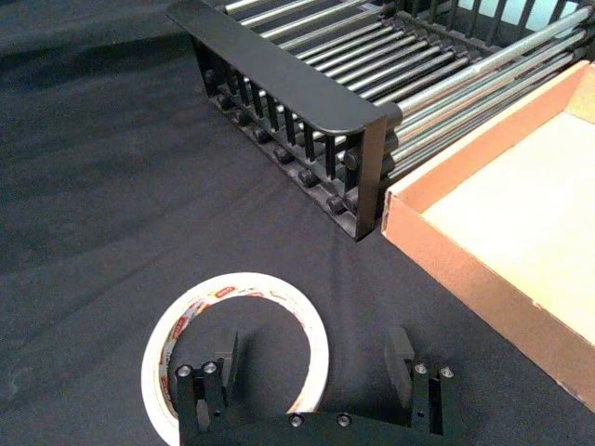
The z-distance from the camera to point (278, 239) is 23.4 cm.
Compared with point (473, 318), point (483, 175) is farther from the lens by 6.0 cm.
Between point (433, 274) and point (278, 239), the distance is 9.5 cm.
The picture puts point (226, 45) at a depth of 22.1 cm.
In camera coordinates, point (131, 36) has a depth of 47.1 cm.
The camera sees point (463, 142) at a depth of 21.5 cm.
